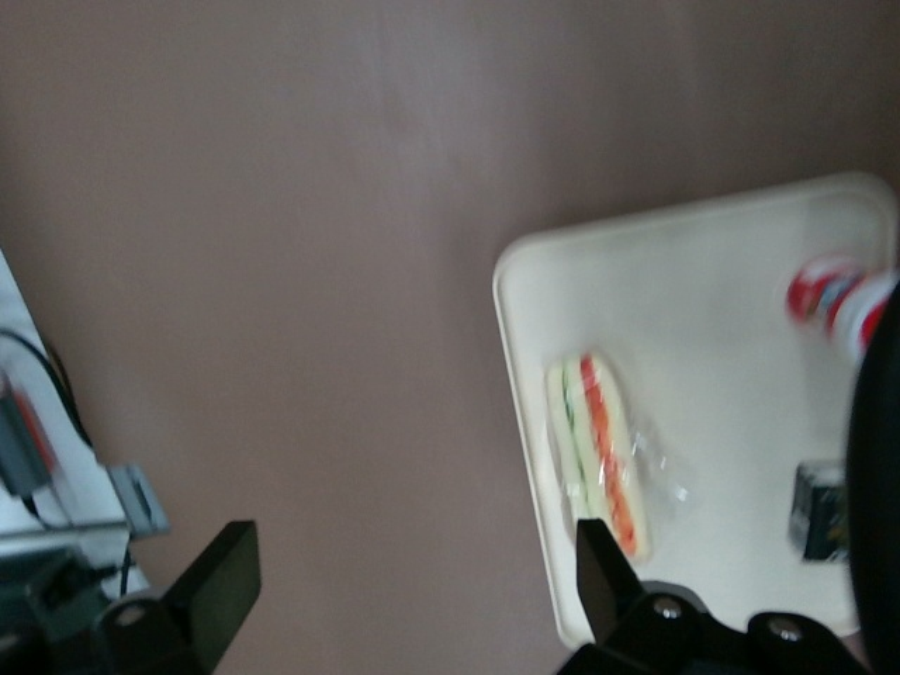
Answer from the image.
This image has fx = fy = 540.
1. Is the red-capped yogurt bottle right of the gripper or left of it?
Right, judging by the image.
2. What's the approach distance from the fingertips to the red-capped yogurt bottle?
Approximately 18 centimeters.
